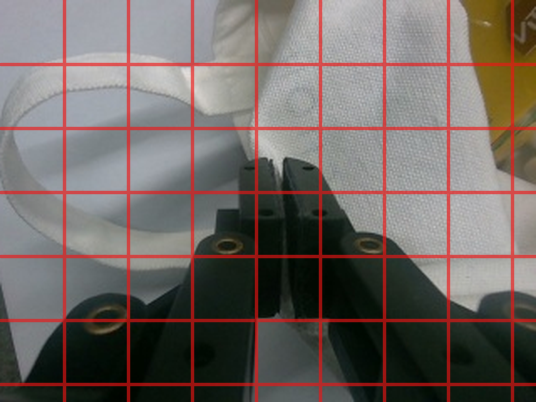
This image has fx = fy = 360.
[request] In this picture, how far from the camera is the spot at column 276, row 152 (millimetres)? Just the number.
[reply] 128
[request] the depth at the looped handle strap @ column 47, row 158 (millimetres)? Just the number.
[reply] 181
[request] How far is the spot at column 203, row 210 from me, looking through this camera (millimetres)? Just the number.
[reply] 179
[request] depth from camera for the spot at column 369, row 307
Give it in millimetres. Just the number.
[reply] 64
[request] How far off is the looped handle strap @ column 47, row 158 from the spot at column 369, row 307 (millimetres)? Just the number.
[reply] 181
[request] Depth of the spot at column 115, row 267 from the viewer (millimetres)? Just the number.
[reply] 153
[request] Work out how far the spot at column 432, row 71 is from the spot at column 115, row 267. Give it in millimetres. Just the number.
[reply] 141
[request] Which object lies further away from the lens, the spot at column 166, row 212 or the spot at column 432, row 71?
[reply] spot at column 166, row 212
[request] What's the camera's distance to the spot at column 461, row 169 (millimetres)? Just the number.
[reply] 115
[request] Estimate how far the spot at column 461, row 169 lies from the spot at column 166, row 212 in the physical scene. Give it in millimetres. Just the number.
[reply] 126
